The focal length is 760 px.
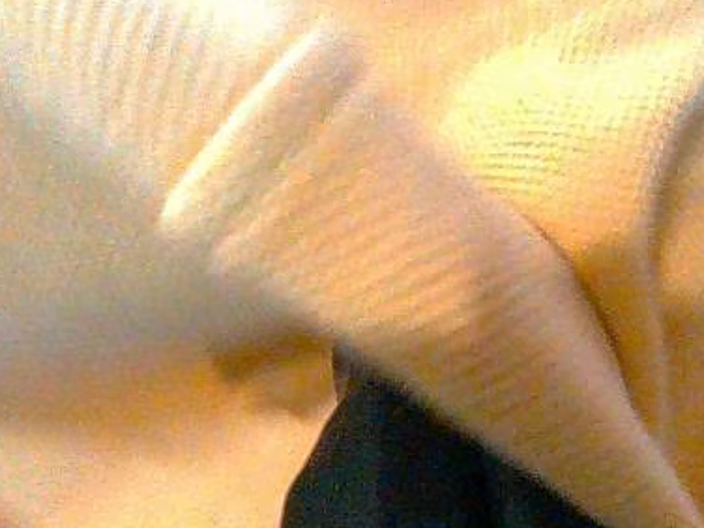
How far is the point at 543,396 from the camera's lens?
61 mm

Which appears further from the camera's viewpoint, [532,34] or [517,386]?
[532,34]

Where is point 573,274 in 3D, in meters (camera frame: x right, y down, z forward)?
(0.020, 0.001, 0.069)

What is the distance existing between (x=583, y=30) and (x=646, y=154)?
0.60 inches

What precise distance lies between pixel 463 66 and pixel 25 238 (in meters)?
0.05

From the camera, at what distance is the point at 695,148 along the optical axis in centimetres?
7.8

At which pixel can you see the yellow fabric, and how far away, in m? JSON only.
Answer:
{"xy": [339, 191], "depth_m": 0.060}

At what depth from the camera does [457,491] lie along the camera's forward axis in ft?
0.20

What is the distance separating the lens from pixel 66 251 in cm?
7.1

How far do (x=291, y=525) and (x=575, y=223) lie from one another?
0.126ft

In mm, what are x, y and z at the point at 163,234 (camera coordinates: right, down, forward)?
(-16, -2, 66)

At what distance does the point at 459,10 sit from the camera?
87mm

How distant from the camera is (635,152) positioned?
0.08m

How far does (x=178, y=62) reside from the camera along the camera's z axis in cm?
5.8

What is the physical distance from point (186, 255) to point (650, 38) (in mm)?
51

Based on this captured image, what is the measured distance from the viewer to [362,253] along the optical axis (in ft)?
0.20
